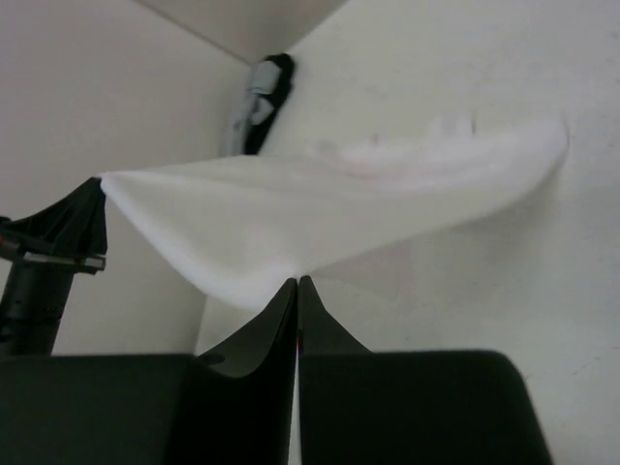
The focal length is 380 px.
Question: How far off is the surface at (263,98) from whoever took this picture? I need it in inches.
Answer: 28.9 in.

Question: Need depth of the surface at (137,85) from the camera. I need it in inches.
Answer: Roughly 31.9 in from the viewpoint.

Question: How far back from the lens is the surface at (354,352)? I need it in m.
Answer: Roughly 0.077 m from the viewpoint.

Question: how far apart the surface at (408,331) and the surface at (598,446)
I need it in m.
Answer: They're about 0.155 m apart.

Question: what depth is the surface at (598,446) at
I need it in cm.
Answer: I'd estimate 22.0 cm.

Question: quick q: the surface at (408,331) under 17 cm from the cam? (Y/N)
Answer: N

